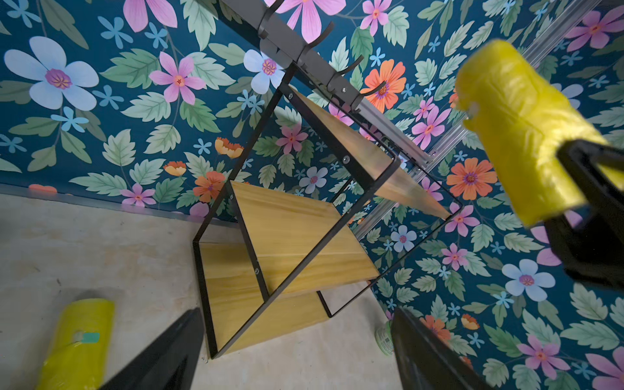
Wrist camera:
which is nearer, the point at column 268, row 55 or the point at column 195, row 330
(A) the point at column 268, row 55 (B) the point at column 195, row 330
Answer:
(B)
depth from camera for the shelf located at column 287, row 229
(A) 1.308 metres (B) 0.373 metres (C) 0.699 metres
Answer:
(B)
What's the camera depth reading for the point at column 385, row 109?
(A) 1.063 metres (B) 0.543 metres (C) 2.083 metres
Answer:
(B)
Distance of the point at column 310, row 364 from camera < 0.6 metres?
(A) No (B) Yes
Answer:
(B)
How far away from the viewer does the point at column 149, row 211 sit?
(A) 0.837 metres (B) 0.459 metres
Answer:
(B)
What is the distance between the camera and the point at column 93, row 214?
(A) 0.558 metres (B) 0.378 metres
Answer:
(B)
Range to the point at column 142, row 174?
(A) 1.747 metres (B) 1.089 metres (C) 0.423 metres (D) 0.679 metres
Answer:
(C)
